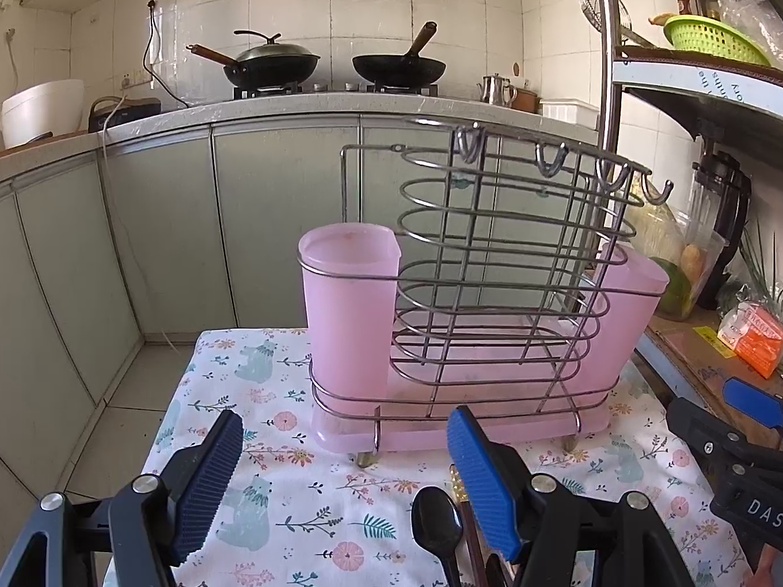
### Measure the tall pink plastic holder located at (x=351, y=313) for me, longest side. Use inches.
5.2 inches.

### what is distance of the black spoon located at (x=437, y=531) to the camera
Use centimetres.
19.6 centimetres.

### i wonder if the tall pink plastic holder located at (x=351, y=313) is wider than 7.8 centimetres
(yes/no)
No.

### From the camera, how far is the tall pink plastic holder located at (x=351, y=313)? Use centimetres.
20.0 centimetres.

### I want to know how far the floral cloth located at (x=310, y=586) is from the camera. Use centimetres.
17.5 centimetres.

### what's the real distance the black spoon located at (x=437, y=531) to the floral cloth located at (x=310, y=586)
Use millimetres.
89 millimetres.

